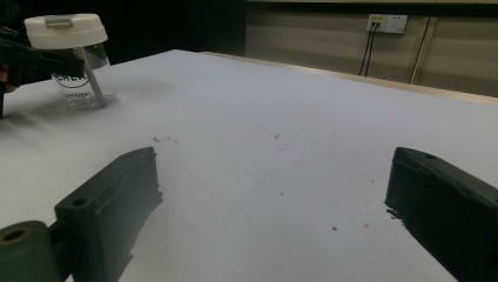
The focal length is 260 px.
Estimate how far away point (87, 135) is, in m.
0.294
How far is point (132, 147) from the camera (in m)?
0.270
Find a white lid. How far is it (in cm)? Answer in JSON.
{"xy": [59, 32], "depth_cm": 29.0}
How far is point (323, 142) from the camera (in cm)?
26.5
